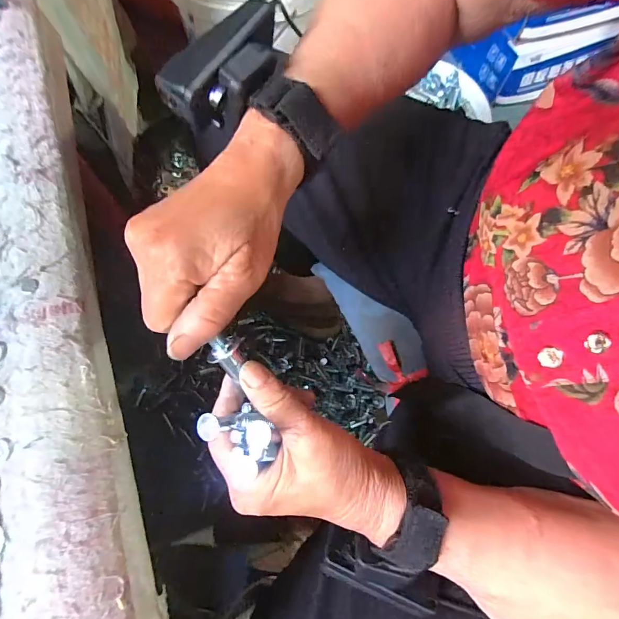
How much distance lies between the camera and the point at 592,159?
0.194 metres

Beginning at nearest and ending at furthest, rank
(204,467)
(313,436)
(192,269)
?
(192,269) → (313,436) → (204,467)

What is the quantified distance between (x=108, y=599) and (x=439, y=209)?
0.373 metres

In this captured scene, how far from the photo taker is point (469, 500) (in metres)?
0.229

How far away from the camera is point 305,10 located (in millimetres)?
592

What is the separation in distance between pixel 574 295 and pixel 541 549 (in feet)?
0.460

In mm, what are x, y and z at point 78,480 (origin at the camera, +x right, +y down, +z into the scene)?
(-137, 102, 208)

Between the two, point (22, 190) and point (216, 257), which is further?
point (22, 190)

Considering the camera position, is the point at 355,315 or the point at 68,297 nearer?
the point at 68,297

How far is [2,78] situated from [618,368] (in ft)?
1.550

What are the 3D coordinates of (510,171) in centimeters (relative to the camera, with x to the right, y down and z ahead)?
(12.4, -8.6, 25.2)

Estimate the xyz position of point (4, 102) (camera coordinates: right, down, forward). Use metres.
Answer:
(-0.246, -0.165, 0.293)

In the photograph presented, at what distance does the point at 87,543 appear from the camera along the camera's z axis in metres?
0.195

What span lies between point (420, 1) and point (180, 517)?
72.4cm

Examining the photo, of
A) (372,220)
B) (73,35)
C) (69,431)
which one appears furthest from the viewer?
(73,35)

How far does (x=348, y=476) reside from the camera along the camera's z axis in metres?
0.202

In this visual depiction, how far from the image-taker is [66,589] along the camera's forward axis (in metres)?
0.184

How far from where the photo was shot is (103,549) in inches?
7.76

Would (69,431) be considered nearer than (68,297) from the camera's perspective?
Yes

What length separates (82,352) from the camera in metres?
0.235

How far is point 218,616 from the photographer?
0.585m

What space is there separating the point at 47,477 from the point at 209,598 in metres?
0.550

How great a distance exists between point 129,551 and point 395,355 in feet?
0.991
